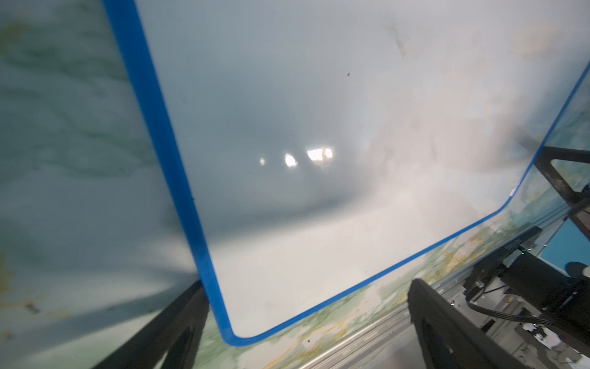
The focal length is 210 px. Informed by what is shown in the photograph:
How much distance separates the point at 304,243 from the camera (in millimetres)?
108

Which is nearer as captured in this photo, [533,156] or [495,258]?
[533,156]

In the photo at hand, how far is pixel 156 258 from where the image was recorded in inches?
2.91

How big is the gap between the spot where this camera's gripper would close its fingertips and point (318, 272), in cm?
3.2

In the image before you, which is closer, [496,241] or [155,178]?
[155,178]

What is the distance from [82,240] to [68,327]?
1.43 inches

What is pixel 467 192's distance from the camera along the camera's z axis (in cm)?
16.3

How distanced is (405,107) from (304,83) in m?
0.051

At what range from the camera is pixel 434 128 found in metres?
0.108

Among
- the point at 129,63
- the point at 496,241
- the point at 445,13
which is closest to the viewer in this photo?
the point at 129,63

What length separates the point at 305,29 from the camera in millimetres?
62

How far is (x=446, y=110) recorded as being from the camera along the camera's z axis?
10.6cm

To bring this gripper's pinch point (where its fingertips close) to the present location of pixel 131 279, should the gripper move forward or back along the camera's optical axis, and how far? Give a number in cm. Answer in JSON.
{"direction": "back", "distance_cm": 2.2}

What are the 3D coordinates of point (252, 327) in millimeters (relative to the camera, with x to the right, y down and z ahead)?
(-30, 83, 120)

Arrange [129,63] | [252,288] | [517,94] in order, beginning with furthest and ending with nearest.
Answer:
1. [517,94]
2. [252,288]
3. [129,63]

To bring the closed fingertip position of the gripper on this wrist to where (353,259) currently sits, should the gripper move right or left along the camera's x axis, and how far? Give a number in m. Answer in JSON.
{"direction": "right", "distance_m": 0.033}

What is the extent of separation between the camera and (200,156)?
6.6cm

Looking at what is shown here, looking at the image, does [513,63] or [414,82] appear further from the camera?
[513,63]

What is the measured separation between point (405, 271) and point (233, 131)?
19.0 cm

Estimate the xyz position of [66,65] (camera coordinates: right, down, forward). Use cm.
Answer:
(-5.2, -2.2, 4.5)

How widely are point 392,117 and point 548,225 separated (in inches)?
20.76

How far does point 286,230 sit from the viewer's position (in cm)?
9.8

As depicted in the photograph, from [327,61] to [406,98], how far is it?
0.043 meters

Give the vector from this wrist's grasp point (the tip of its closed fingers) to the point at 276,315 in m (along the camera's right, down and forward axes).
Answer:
(-0.017, 0.030, 0.030)

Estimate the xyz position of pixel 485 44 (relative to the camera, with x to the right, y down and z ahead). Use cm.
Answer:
(8.5, -5.7, 9.6)

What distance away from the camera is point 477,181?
0.528 feet

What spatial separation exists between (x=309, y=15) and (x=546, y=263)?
50.1 centimetres
